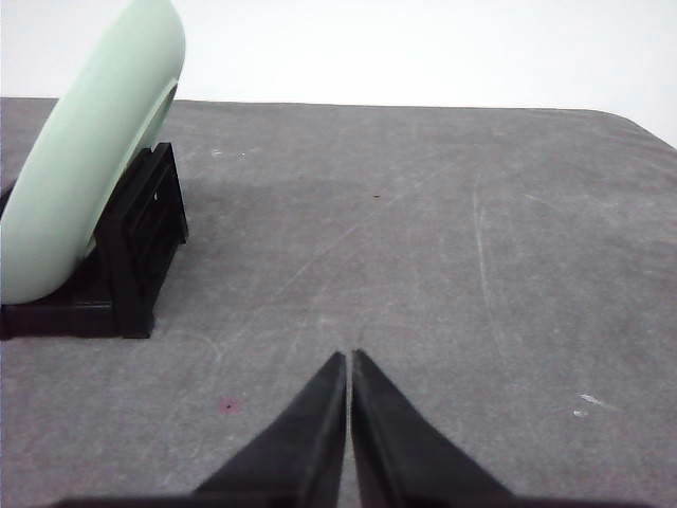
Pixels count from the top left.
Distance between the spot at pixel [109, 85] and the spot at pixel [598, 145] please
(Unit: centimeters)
roughly 56.1 cm
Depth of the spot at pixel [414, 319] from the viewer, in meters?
roughly 0.311 m
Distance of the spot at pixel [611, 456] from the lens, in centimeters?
roughly 23.3 cm
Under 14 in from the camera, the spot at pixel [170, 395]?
yes
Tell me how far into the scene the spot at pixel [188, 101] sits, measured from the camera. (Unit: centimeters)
roughly 67.7 cm
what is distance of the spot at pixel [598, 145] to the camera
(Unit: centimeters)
roughly 58.8 cm
